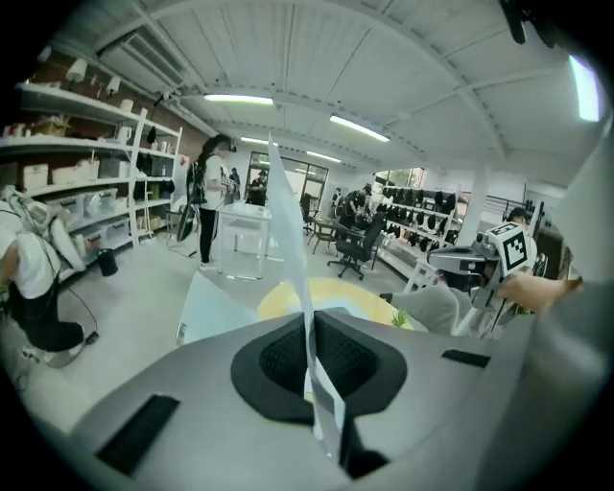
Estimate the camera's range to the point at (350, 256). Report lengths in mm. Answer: 2224 mm
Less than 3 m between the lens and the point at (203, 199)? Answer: yes
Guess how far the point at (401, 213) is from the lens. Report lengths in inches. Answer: 109.9 in
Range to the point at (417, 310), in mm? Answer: 756 mm
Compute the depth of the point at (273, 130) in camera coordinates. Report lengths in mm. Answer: 3424 mm
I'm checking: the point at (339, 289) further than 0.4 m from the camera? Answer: yes
